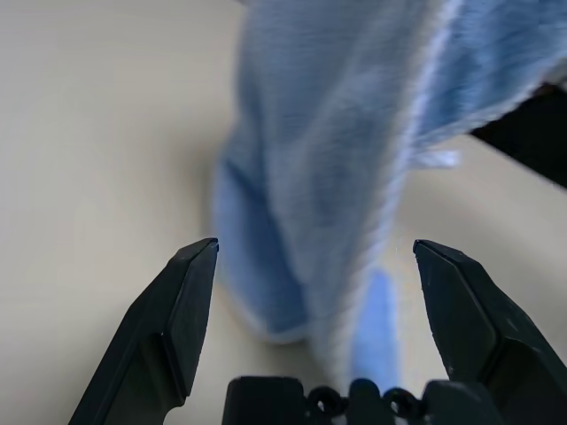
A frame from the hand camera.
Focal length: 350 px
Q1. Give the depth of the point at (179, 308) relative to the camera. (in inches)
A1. Roughly 3.2 in from the viewpoint.

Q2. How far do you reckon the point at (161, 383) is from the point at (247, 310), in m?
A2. Just about 0.140 m.

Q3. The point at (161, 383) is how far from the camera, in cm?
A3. 7.9 cm, roughly.

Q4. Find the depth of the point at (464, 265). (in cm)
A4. It's about 9.5 cm away.

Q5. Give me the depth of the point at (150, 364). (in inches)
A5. I'd say 2.9 in.

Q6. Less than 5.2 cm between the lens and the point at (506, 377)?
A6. no

